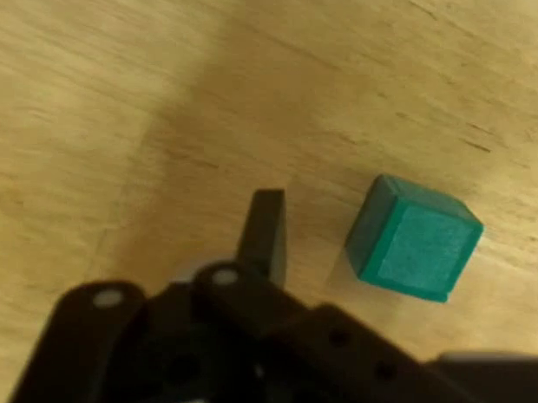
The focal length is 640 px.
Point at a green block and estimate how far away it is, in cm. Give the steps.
Position in the image: (417, 243)
Opposite edges: (357, 217), (466, 264)
Span in the image = √((466 − 357)² + (264 − 217)²) = 119 px
Real span ≈ 4.2 cm
Depth = focal length × real span / span in the image = 640 × 4.2 / 119 = 22.6 cm
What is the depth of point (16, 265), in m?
0.218
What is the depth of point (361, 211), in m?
0.234
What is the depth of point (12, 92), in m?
0.200
